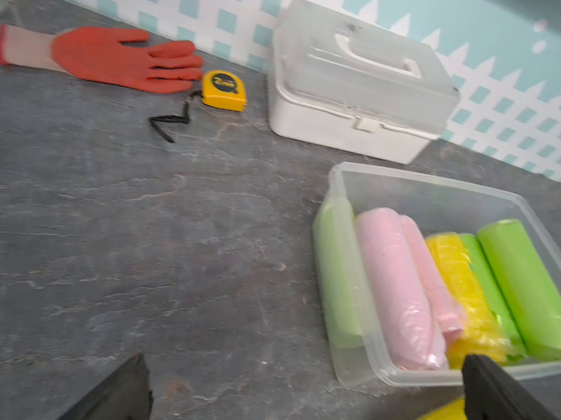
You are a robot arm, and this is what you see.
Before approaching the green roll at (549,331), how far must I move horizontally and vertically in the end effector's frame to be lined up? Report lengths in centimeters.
25.2 cm to the right, 17.3 cm down
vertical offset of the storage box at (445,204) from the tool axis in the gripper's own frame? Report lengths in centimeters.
10.7 cm down
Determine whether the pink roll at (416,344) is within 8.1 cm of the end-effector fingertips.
No
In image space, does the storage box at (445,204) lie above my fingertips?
Yes
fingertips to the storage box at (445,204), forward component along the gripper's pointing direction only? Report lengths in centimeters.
30.4 cm
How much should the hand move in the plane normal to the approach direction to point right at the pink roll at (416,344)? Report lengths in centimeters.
8.8 cm to the right, 11.7 cm down
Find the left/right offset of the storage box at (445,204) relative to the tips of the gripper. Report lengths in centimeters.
18.6 cm to the right
